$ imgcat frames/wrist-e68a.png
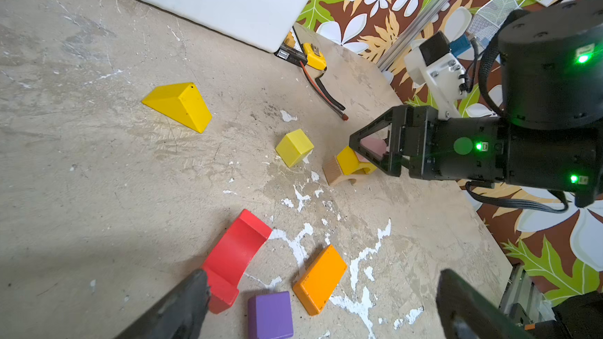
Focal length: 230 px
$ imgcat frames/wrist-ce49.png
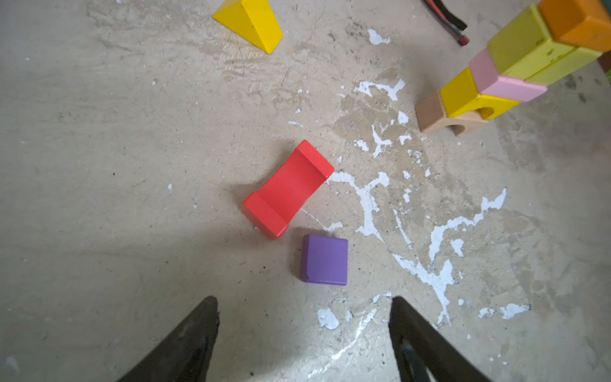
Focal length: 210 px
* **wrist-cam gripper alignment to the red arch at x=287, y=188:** 0.4 inches to the left, then 0.7 inches up
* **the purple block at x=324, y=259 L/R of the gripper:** right
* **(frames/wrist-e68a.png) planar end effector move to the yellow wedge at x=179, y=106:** 5.3 inches to the left, then 0.9 inches up
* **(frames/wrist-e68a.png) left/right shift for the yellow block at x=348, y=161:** 1.4 inches to the right
